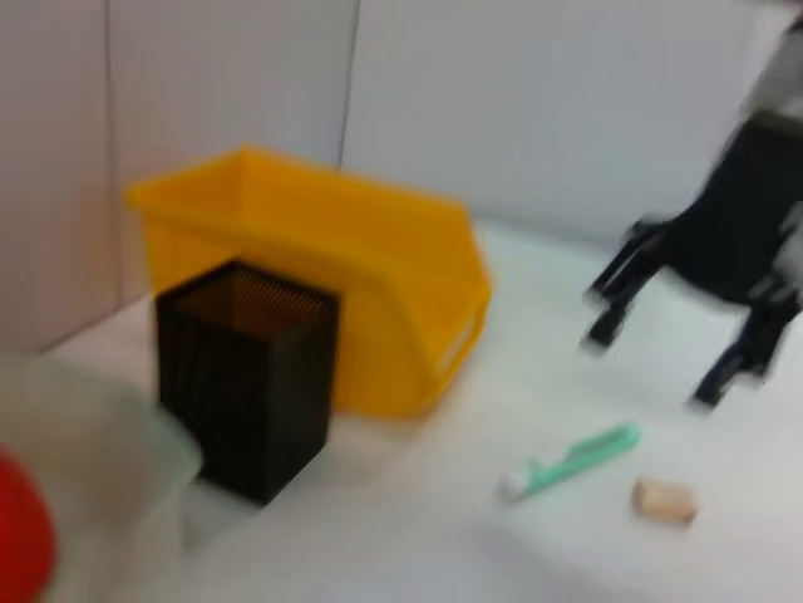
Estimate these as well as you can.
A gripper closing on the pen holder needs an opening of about 3.8 in.
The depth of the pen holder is 14.8 in.
